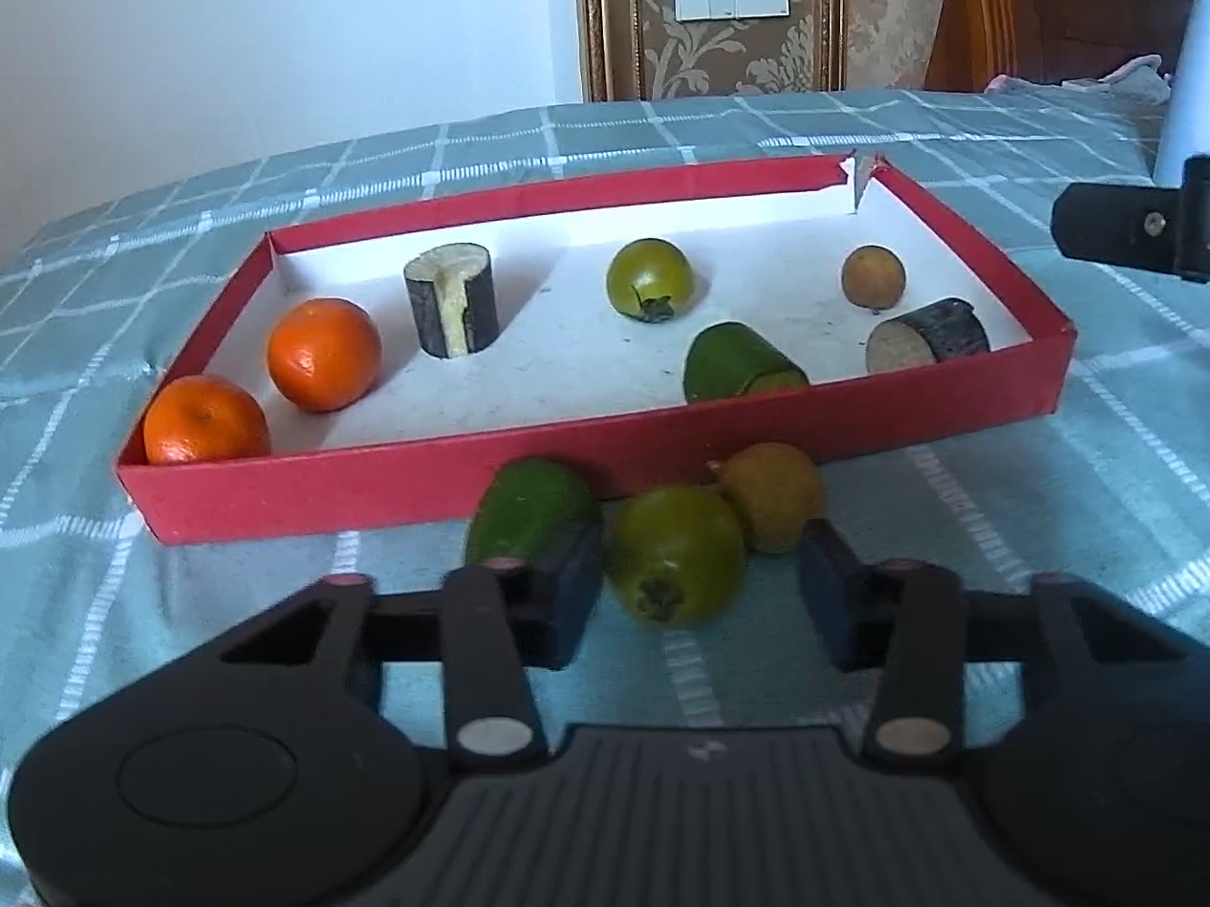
How far from the round green fruit @ [676, 553] is the brown ball @ [873, 276]? Use metres. Digits only.
0.166
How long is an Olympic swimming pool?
50 metres
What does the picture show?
A black gripper is over a checked cloth, near a shallow red box with oranges, small round fruits and cut vegetable pieces in and around it.
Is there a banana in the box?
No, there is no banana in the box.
Which of the red box @ [637, 446] or the brown ball @ [873, 276] is the shorter distance from the camera?
red box
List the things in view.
Red box, oranges, green and brown round fruits, cut vegetable pieces, checked cloth, black gripper
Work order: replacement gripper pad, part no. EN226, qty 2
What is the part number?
The part number is EN226.
